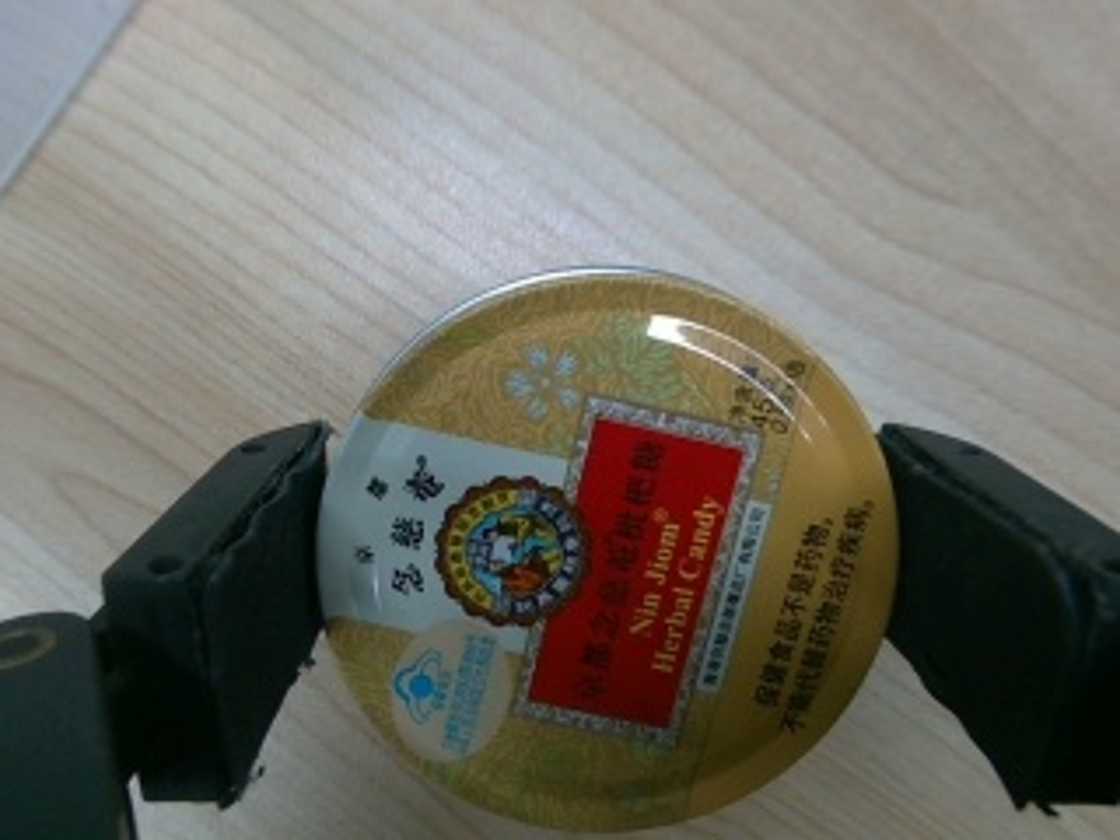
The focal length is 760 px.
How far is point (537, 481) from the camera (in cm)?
8.4
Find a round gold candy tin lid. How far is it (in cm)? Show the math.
Position in the image: (610, 512)
Edge pixels: (320, 549), (894, 549)
Size in the image = 894 - 320 = 574 px
Actual size ≈ 6.5 cm
Distance = focal length · actual size / size in the image = 760 · 6.5 / 574 = 8.6 cm
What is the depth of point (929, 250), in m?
0.13
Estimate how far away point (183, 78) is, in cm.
12.8
